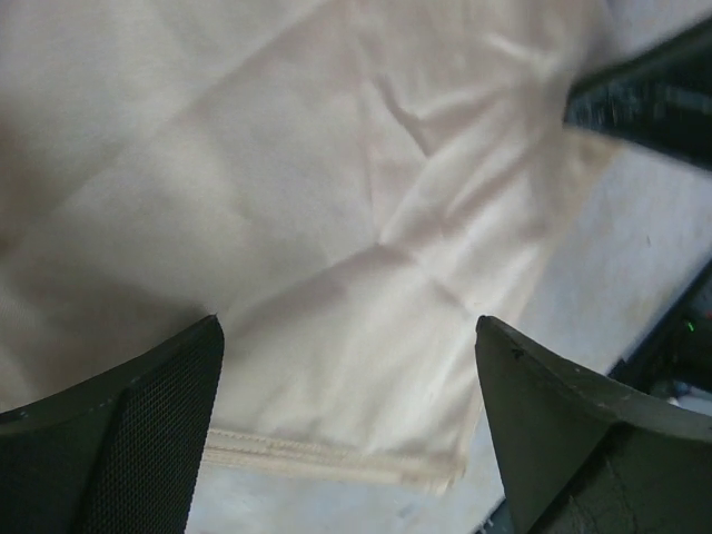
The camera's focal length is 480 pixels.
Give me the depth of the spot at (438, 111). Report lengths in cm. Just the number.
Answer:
18.8
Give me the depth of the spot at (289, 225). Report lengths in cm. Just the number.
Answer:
16.0
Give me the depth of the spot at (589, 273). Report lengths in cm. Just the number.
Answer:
31.0
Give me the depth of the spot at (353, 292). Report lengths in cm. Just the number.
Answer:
18.5
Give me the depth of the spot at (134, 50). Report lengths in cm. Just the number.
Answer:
11.8
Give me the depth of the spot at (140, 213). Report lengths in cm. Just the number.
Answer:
12.9
